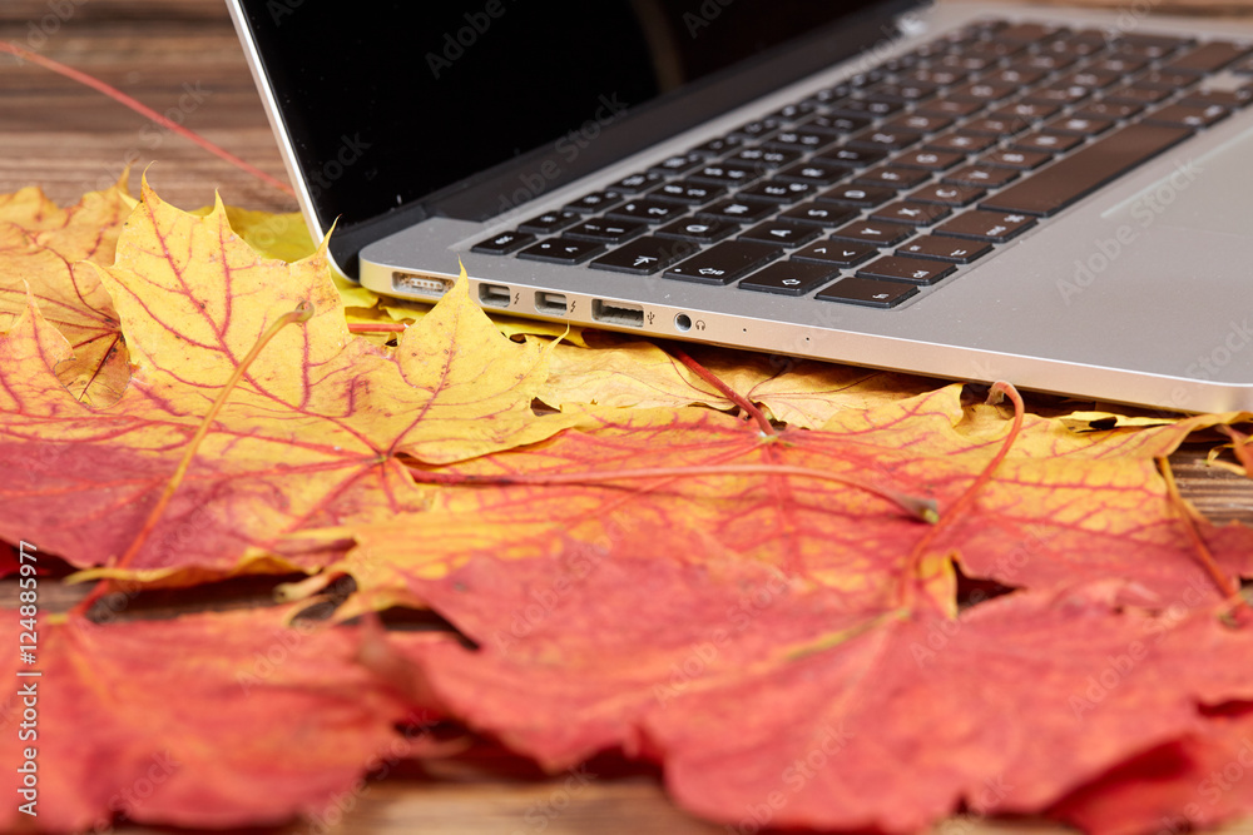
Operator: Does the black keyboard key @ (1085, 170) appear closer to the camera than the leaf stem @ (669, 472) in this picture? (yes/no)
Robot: no
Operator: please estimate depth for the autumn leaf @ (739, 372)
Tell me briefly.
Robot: About 0.423m from the camera.
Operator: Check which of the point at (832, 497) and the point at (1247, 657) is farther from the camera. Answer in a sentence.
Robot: It would be the point at (832, 497).
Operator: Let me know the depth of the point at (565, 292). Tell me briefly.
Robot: Depth: 0.424m.
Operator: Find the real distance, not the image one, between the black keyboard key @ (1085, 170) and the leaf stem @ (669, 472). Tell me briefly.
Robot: Roughly 0.194m.
